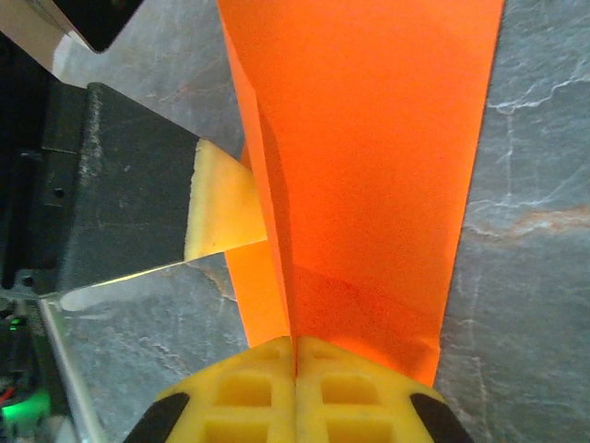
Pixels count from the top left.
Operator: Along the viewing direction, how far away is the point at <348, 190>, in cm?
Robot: approximately 10.7 cm
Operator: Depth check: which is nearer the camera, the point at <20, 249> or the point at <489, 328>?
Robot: the point at <489, 328>
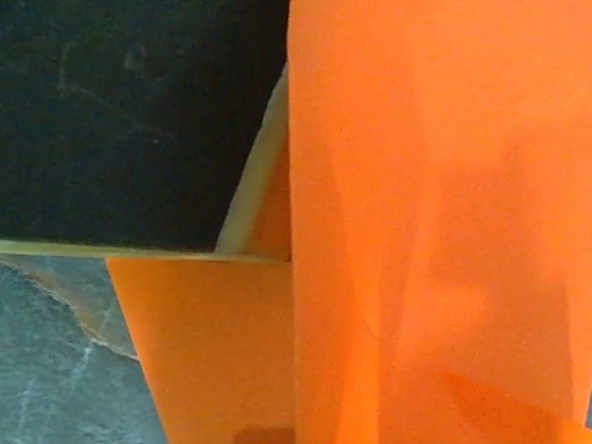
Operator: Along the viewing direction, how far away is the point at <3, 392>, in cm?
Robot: approximately 10.3 cm
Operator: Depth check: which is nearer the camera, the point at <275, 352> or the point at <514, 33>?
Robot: the point at <275, 352>
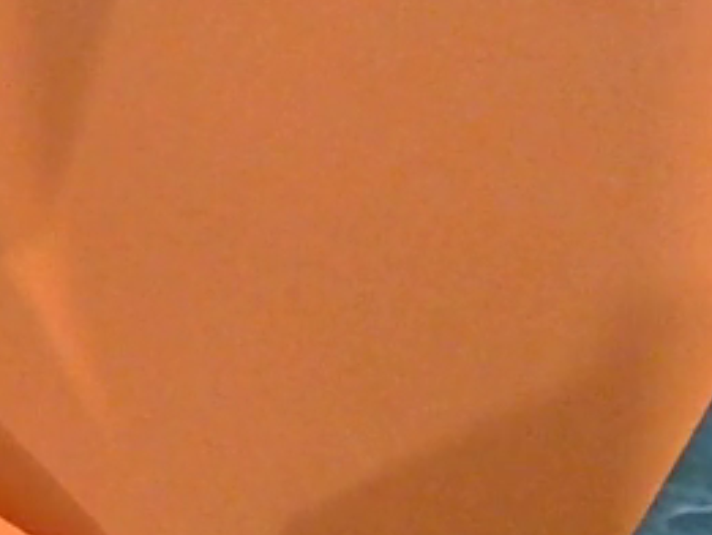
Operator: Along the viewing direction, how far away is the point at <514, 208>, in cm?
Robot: approximately 9.0 cm
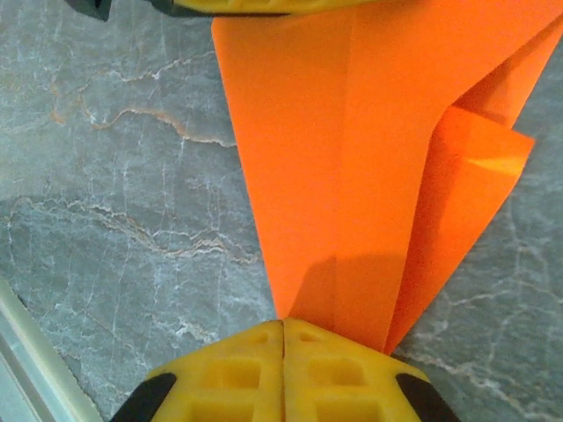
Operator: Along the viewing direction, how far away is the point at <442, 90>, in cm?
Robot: approximately 7.6 cm
